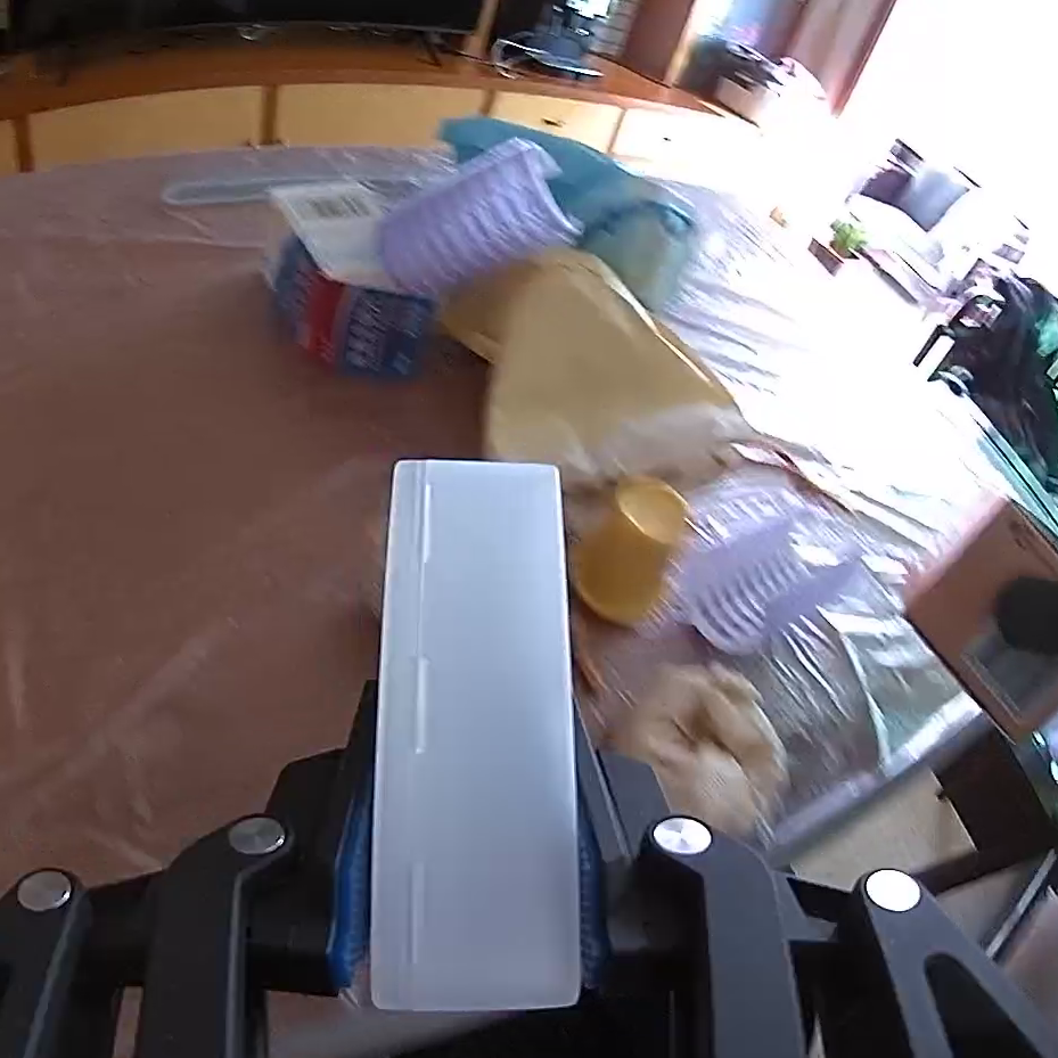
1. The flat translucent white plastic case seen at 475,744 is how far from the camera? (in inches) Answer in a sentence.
Seen from the camera, the flat translucent white plastic case seen at 475,744 lies at a depth of 3.5 inches.
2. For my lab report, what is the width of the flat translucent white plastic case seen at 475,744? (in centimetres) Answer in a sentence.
The real-world width of the flat translucent white plastic case seen at 475,744 is close to 2.6 centimetres.
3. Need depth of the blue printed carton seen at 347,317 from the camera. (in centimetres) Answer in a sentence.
In camera coordinates, the blue printed carton seen at 347,317 has a depth of 25.2 centimetres.
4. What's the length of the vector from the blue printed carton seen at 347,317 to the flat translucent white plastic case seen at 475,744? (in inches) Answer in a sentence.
The blue printed carton seen at 347,317 and the flat translucent white plastic case seen at 475,744 are 8.0 inches apart.
